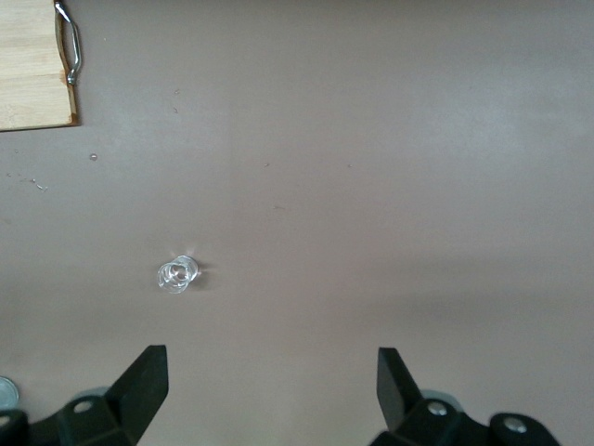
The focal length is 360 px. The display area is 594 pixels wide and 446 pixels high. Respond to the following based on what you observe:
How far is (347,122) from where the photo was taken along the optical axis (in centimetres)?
57.1

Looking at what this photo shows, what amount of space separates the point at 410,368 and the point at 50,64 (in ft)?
2.506

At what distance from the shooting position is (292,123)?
1.870 feet

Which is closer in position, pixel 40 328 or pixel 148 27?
pixel 148 27

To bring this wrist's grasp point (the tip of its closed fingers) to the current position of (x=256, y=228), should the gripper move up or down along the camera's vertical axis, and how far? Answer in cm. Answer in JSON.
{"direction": "up", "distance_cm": 5.4}

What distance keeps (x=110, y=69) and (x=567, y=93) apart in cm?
72.3

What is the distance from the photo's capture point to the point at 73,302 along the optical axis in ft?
1.996

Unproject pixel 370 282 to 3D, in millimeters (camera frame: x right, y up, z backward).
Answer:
(121, -99, -607)

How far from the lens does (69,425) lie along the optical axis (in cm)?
10.0

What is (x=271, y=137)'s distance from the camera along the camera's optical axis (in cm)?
57.3

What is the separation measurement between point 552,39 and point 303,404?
0.727 meters

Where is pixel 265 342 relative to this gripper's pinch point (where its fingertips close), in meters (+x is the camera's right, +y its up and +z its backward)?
(-0.047, -0.144, -0.456)

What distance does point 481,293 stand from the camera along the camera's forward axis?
611mm

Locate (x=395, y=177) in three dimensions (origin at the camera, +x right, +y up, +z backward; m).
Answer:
(0.157, 0.076, -0.583)

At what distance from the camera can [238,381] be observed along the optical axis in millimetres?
630

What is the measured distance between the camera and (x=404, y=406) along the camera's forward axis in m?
0.114

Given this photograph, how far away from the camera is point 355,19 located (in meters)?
0.550

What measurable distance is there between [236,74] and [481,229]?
0.470 meters

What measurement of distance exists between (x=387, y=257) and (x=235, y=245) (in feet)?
0.834

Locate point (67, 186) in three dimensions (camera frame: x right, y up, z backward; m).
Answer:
(-0.378, 0.062, -0.581)

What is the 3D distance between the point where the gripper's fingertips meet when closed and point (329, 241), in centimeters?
43.8

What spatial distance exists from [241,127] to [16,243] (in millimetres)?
425

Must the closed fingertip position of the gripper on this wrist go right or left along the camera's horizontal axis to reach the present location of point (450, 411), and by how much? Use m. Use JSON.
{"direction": "right", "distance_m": 0.054}

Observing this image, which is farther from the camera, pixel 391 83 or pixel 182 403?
pixel 182 403
